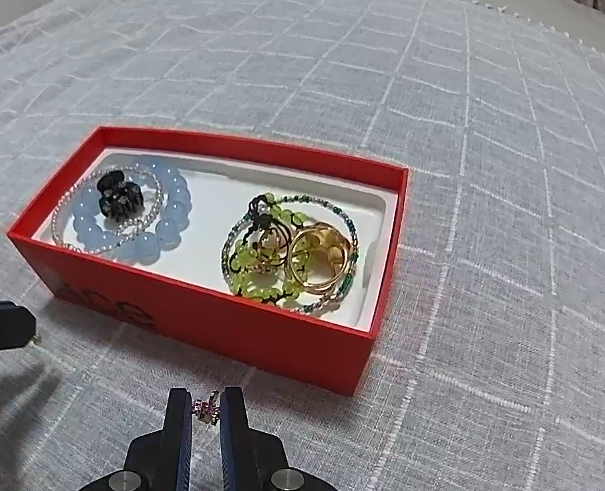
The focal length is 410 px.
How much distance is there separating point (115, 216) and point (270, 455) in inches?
6.12

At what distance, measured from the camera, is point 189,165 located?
0.223 metres

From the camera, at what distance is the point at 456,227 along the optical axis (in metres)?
0.249

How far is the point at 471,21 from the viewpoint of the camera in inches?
22.03

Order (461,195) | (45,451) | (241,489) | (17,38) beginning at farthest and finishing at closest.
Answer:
(17,38), (461,195), (45,451), (241,489)

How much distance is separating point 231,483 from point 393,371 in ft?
0.406

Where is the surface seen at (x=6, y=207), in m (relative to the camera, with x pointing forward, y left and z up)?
(0.261, 0.228, 0.038)

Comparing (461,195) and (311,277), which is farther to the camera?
(461,195)

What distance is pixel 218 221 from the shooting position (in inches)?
7.89

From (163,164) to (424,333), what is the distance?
6.69 inches

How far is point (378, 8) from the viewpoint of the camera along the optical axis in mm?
550

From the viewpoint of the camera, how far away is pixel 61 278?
0.187 meters

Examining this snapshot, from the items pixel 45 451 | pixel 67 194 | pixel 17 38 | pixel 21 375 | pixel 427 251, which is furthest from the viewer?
pixel 17 38

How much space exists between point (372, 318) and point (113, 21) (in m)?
0.645

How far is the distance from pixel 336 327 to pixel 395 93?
28.9cm

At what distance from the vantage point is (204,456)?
158 mm

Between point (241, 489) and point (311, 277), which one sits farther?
point (311, 277)

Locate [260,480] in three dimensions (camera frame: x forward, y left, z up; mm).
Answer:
(78, 7, -50)

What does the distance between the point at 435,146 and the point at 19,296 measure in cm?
31.5

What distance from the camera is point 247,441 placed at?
9.2cm

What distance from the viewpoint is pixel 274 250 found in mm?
182

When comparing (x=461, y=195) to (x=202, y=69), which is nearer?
(x=461, y=195)

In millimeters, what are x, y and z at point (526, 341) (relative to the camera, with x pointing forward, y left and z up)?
(198, -126, -47)
